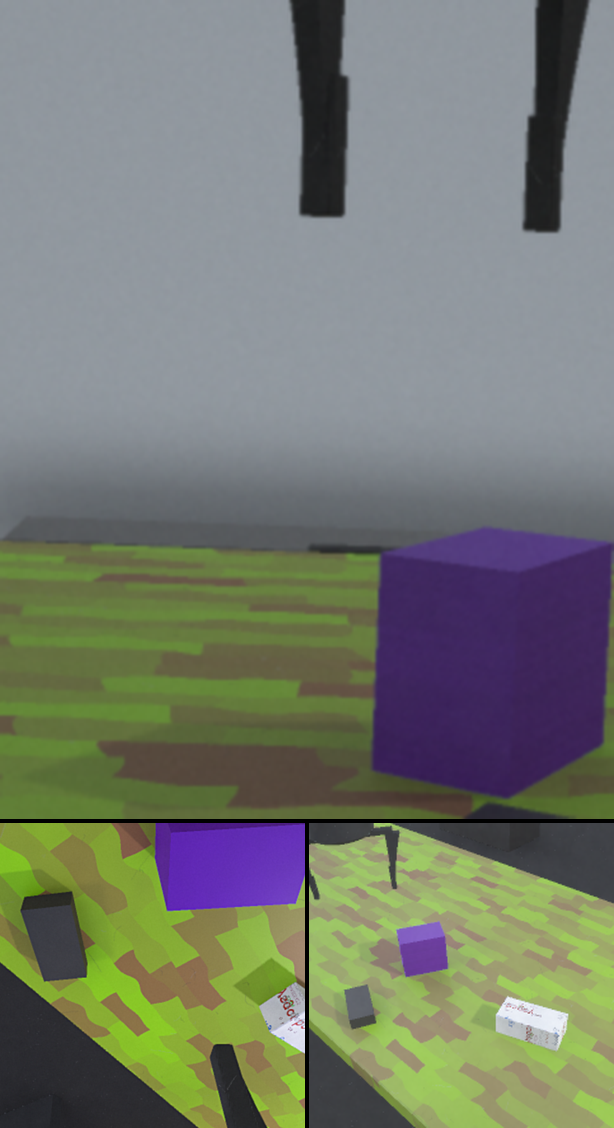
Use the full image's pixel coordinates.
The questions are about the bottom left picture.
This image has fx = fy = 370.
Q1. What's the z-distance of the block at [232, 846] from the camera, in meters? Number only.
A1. 0.173

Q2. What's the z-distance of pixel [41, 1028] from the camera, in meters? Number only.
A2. 1.547

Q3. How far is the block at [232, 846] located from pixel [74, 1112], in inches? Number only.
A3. 83.6

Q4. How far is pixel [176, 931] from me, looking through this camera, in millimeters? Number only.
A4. 279

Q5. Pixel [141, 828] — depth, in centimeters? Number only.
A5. 22.3

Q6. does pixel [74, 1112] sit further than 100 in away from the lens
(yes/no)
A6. no

